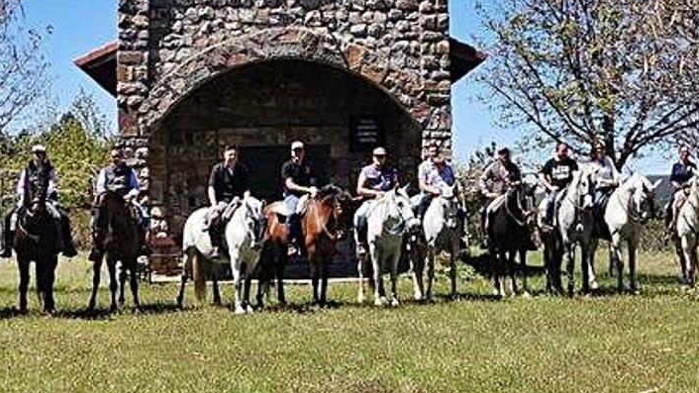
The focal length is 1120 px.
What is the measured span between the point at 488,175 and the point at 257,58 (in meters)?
5.24

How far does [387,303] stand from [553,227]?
9.83 feet

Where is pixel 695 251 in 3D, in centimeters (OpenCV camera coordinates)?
(528, 85, 1722)

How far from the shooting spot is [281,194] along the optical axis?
21801mm

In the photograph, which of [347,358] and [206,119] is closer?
[347,358]

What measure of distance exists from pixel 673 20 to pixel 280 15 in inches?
316

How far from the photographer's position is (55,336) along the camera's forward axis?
12169 millimetres

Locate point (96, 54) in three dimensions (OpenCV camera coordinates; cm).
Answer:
(-464, -260, 2059)

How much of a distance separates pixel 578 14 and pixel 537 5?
3.03ft

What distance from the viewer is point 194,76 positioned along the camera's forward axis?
19839 mm

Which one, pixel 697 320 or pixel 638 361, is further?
pixel 697 320

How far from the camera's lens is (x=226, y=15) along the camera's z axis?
65.8 feet

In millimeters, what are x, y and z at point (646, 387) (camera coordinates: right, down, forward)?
(2249, 1450, 8550)

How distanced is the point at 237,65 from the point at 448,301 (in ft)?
21.8

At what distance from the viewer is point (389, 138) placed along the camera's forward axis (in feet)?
71.4

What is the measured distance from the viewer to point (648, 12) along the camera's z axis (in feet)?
47.8

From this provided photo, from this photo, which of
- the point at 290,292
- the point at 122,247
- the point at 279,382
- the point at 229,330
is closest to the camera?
the point at 279,382

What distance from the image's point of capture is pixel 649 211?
1659 cm

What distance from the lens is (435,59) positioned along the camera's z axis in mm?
19866

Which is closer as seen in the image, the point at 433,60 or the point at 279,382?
the point at 279,382

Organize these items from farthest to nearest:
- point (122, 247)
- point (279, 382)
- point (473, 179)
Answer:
point (473, 179) → point (122, 247) → point (279, 382)

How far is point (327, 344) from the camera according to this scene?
36.4ft

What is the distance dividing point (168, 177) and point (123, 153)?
2321 mm
